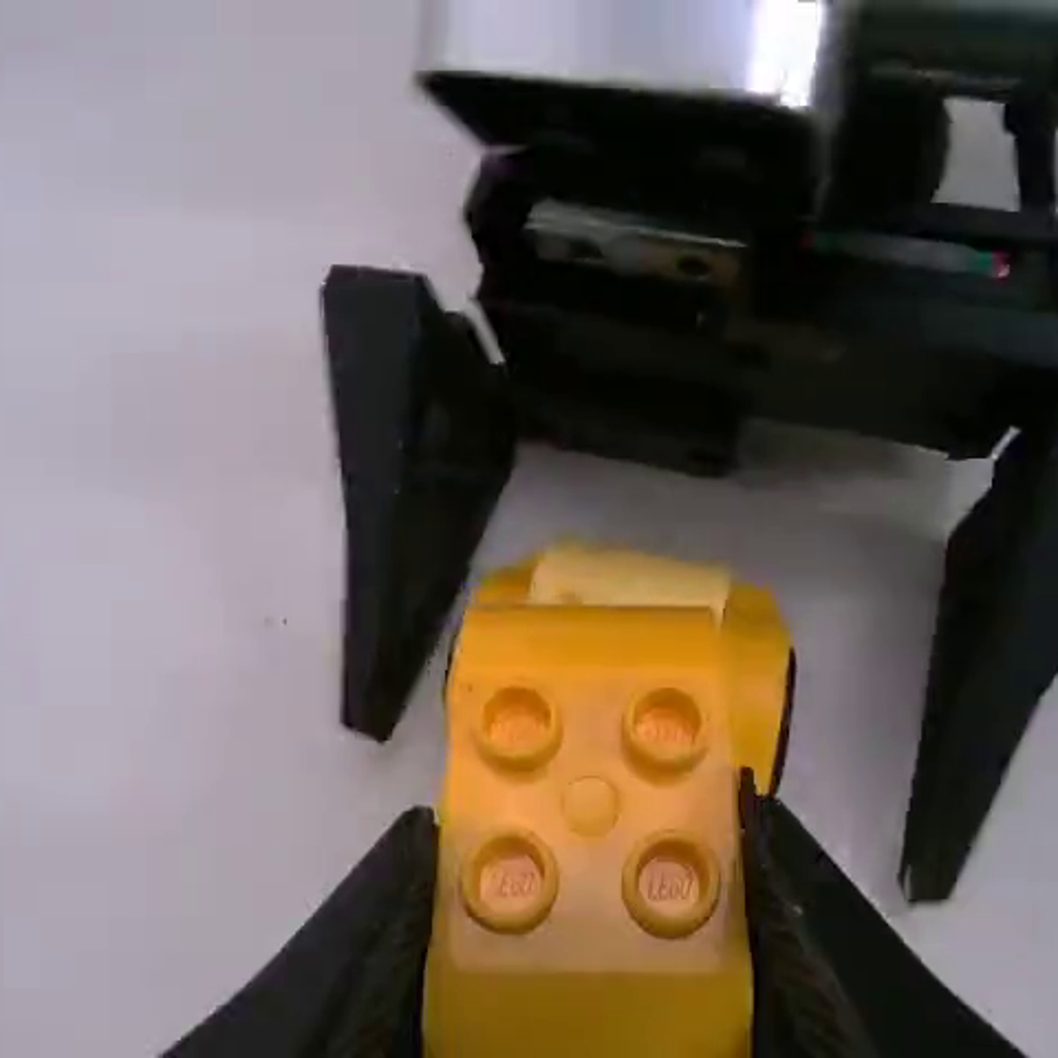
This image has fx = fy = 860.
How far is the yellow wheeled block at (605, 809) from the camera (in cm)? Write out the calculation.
Actual size ≈ 3.1 cm
Opposite edges: (444, 797), (734, 819)
Apparent size = sqrt((734 - 444)^2 + (819 - 797)^2) = 291 px
Distance from the camera = focal length * actual size / apparent size = 860 * 3.1 / 291 = 9.2 cm
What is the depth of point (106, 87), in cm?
30.3
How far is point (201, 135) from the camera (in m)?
0.283
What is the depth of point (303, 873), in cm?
15.8
